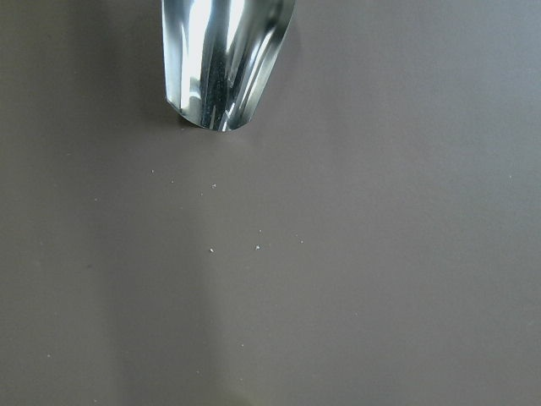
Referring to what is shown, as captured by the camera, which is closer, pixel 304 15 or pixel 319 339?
pixel 304 15

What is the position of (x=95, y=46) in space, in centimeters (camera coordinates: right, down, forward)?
(-14.4, -12.7, 32.1)

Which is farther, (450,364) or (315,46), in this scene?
(450,364)

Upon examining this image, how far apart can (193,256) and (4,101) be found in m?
0.203

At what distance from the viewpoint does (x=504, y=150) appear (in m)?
0.326

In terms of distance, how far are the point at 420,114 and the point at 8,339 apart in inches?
15.93

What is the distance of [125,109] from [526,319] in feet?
1.270

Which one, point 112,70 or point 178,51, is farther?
point 112,70

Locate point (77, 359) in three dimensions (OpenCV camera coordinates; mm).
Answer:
(-171, 139, 344)

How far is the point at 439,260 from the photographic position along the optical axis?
0.334m

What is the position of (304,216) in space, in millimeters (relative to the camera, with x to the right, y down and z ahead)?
(28, 13, 332)

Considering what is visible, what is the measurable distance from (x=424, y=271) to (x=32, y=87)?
36.5 cm

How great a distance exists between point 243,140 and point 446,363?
0.861ft

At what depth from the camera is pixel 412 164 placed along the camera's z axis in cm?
32.8

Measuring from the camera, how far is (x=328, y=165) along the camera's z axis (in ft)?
1.077

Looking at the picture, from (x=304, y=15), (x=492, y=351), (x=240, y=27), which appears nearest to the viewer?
(x=240, y=27)

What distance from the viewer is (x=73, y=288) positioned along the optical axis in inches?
13.33

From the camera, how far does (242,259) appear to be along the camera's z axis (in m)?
0.336

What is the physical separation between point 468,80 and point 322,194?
15.2 cm

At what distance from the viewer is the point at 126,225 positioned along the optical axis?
1.095ft

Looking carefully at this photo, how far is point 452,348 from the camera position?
0.341m

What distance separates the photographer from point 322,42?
0.320 metres

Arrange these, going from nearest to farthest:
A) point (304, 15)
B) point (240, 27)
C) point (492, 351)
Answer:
point (240, 27)
point (304, 15)
point (492, 351)
